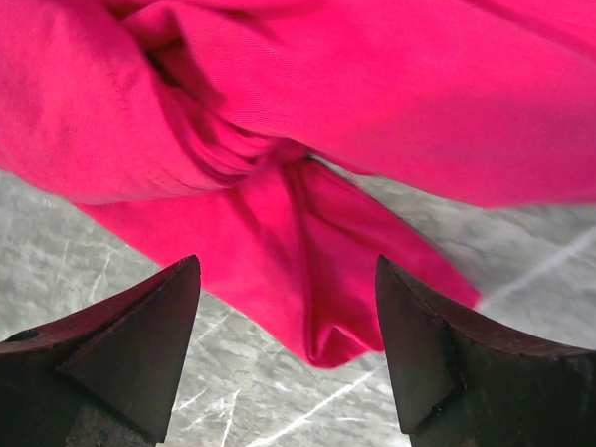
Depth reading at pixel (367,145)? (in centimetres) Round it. Approx. 12 cm
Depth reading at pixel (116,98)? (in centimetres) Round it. Approx. 13 cm
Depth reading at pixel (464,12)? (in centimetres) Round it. Approx. 10 cm
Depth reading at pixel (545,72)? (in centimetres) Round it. Approx. 10 cm
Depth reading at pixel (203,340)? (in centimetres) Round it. Approx. 25 cm
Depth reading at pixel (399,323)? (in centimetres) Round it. Approx. 11 cm
